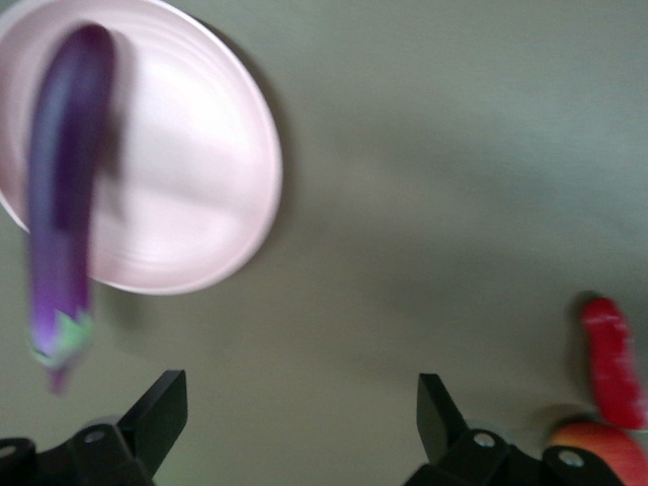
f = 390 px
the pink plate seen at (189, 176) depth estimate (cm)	28.0
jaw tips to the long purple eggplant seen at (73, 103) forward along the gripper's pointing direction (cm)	7.6
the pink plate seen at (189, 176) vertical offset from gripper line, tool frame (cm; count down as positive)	-10.2
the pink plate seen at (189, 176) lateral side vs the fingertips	left
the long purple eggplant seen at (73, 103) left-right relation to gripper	left
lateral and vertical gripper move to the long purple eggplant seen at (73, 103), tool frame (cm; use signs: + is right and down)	-13.9, -14.0
